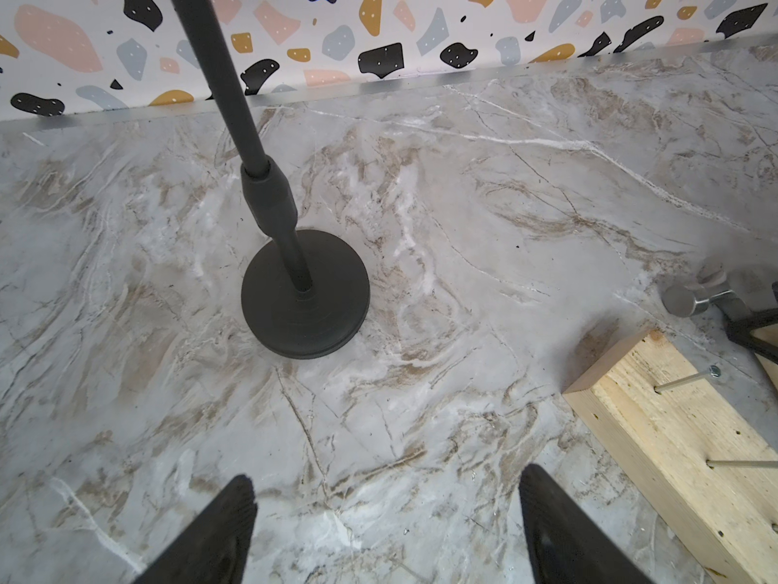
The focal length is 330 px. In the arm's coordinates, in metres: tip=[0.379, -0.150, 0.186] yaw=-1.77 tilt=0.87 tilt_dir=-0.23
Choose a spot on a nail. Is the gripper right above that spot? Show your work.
Nail: pixel (687, 378)
Spot straight below the gripper: (367, 467)
Error right in the picture ~ 0.234 m
Error up in the picture ~ 0.054 m
Picture right, in the arm's axes = (cos(yaw), sin(yaw)) = (cos(-1.77), sin(-1.77)) = (-0.198, -0.980)
Picture up, in the arm's axes = (-sin(yaw), cos(yaw)) = (0.980, -0.198)
Move = error right * picture right + error up * picture up = 0.234 * (-0.198, -0.980) + 0.054 * (0.980, -0.198) = (0.007, -0.240) m
Goal = tip + move = (0.379, -0.150) + (0.007, -0.240) = (0.386, -0.390) m
Length of the move = sqrt(0.007**2 + (-0.240)**2) = 0.240 m
Lined up (within 0.02 m)? 0.240 >= 0.02, so no
